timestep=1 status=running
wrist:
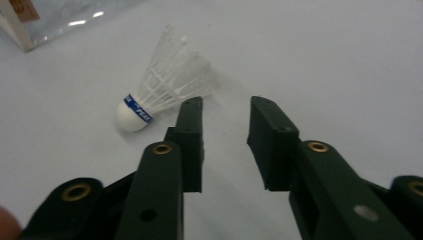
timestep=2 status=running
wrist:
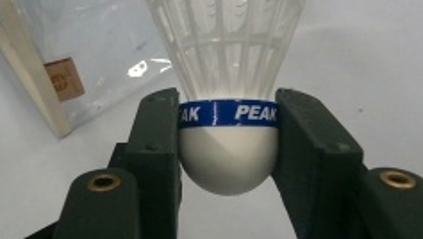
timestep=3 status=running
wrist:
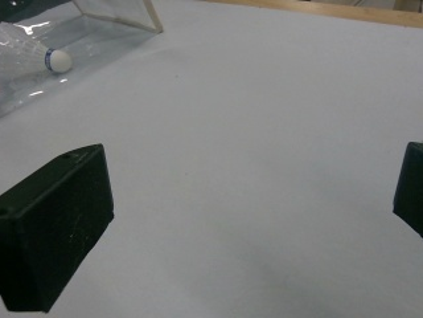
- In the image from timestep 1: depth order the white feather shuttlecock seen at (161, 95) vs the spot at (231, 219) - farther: the white feather shuttlecock seen at (161, 95)
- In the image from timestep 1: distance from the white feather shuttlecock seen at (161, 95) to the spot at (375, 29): 25 cm
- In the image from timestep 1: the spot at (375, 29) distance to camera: 24 cm
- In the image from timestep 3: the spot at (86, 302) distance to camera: 16 cm
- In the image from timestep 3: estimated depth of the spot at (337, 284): 14 cm
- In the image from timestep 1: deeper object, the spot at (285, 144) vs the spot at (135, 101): the spot at (135, 101)
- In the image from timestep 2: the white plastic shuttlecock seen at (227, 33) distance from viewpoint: 10 cm
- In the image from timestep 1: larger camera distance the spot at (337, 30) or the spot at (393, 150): the spot at (337, 30)
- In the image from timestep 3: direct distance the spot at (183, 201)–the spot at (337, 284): 11 cm
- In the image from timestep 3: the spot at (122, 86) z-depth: 33 cm
